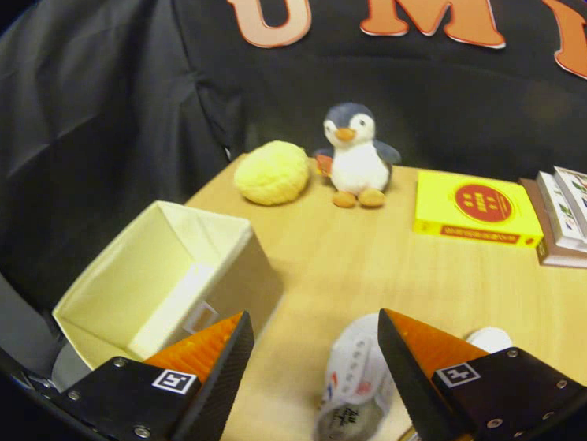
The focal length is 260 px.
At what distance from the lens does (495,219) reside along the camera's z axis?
35.7cm

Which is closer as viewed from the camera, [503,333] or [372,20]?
[503,333]

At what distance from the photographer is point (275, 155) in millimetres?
510

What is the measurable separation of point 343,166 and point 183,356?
461mm

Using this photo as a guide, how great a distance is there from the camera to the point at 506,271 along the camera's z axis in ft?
1.02

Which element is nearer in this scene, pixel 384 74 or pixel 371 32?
pixel 371 32

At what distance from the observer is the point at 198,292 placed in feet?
0.75

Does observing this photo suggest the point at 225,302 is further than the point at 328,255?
No

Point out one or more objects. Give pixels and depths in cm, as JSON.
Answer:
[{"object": "red circle", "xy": [477, 208], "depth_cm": 38.8}, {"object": "cream-coloured fabric storage box", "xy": [169, 275], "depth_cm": 40.4}, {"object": "round light wooden table", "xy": [365, 271], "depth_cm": 38.7}, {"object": "fluffy yellow ball", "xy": [272, 172], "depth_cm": 49.7}]

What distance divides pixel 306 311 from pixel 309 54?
0.74 meters

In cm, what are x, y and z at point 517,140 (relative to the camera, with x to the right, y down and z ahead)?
(57.1, -23.0, 44.6)

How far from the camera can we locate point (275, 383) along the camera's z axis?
0.27 metres

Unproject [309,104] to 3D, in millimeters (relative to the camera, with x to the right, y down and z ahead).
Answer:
(45, -420, 742)

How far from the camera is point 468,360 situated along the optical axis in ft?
0.22

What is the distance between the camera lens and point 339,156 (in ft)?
1.61

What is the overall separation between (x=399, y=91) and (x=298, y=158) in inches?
14.05

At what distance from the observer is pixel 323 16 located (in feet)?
1.58

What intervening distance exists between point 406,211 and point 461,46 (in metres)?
0.49
